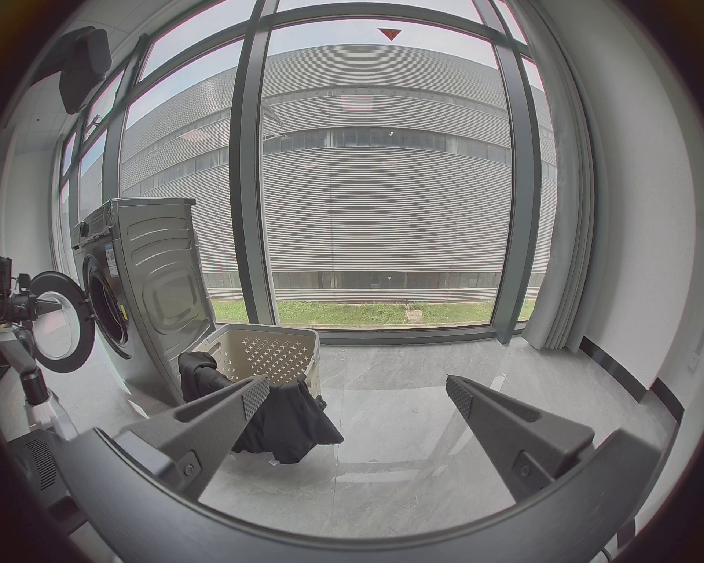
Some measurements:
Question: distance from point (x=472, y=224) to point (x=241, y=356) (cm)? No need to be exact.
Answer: 128 cm.

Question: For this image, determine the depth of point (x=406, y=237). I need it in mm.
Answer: 953 mm.

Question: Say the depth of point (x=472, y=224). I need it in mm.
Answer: 919 mm.

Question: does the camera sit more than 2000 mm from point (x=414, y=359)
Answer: No.

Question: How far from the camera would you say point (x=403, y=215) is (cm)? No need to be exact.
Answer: 91 cm.

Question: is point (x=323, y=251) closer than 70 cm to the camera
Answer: No.

